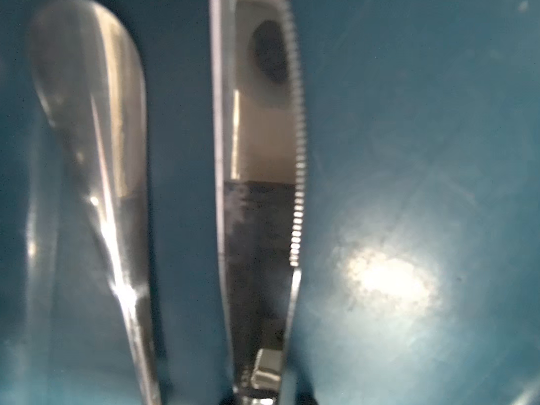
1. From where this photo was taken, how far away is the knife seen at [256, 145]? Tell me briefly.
Maybe 2.4 inches.
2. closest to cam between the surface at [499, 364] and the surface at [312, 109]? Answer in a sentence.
The surface at [312, 109] is closest.
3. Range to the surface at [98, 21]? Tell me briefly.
Looks like 2.1 inches.
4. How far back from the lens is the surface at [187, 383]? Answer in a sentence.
Its depth is about 3.4 inches.
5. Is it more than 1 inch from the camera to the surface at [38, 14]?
Yep
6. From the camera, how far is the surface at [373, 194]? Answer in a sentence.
It's 2.7 inches away.
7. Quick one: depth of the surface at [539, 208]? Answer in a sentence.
That's 2.8 inches.
